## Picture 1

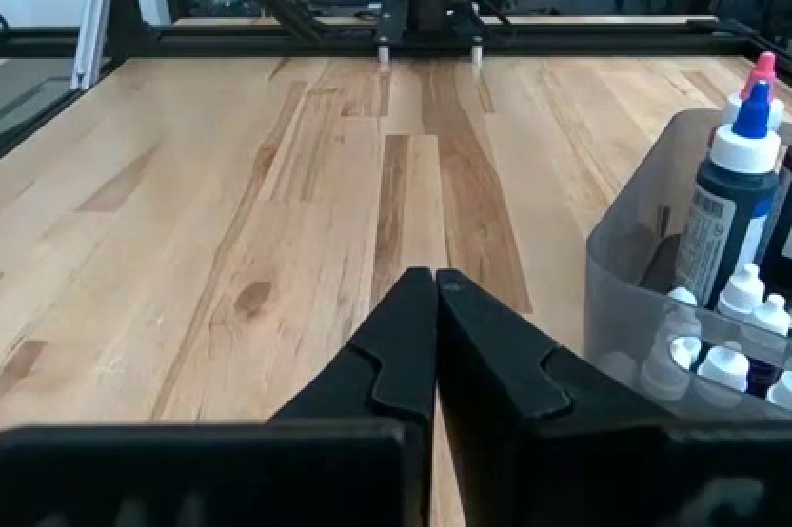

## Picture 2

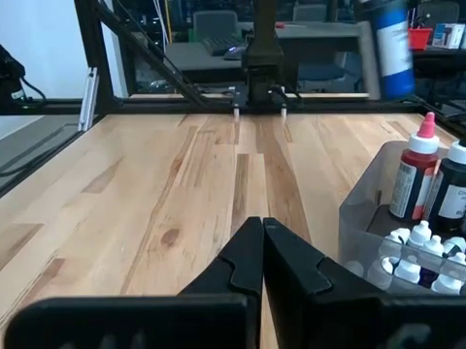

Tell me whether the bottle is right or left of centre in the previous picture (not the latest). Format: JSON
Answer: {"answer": "right"}
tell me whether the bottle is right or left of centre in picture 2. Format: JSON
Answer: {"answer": "right"}
